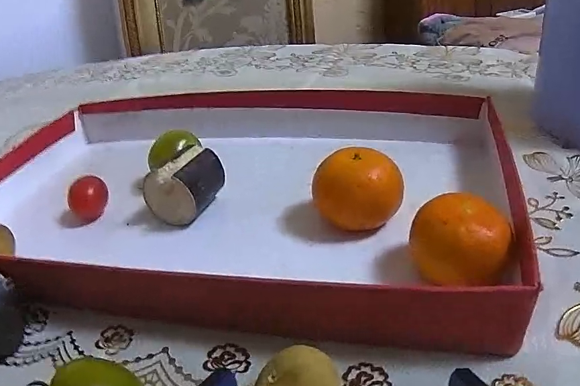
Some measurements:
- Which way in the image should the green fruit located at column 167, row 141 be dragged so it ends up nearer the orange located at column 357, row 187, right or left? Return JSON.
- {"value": "right"}
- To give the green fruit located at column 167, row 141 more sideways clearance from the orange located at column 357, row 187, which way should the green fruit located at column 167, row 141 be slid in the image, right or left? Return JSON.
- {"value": "left"}
